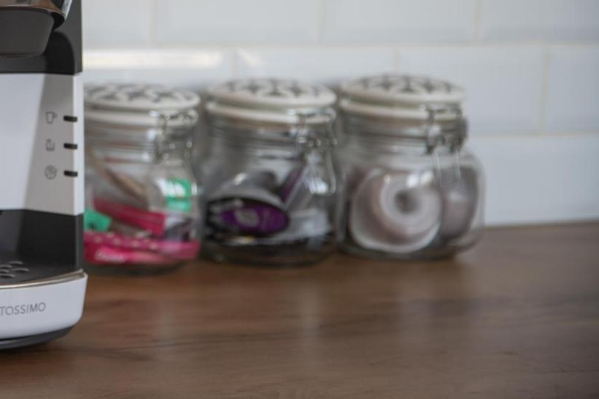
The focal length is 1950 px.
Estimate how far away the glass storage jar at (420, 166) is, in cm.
203.5
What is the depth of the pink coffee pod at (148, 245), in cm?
192.9
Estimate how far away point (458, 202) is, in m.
2.047
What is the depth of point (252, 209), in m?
1.975
